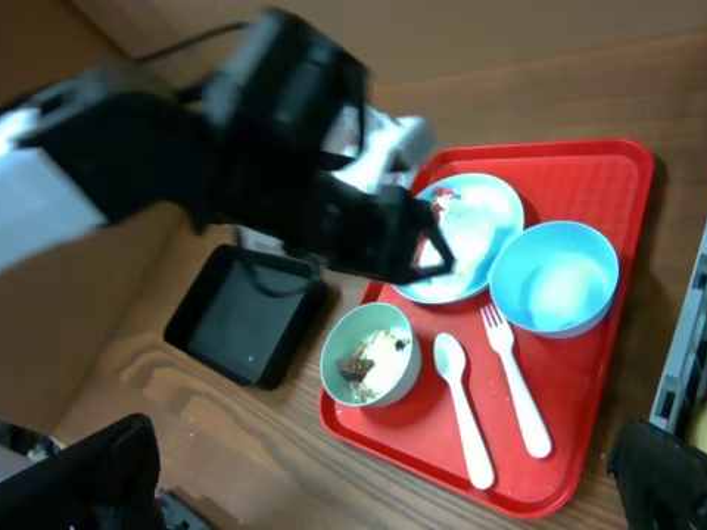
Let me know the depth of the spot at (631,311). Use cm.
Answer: 42.9
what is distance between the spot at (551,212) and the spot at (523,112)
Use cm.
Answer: 18.3
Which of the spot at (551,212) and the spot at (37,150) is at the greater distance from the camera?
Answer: spot at (551,212)
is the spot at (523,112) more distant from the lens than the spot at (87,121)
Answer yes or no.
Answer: Yes
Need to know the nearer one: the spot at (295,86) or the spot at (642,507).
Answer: spot at (642,507)
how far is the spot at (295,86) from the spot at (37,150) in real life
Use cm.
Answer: 12.8
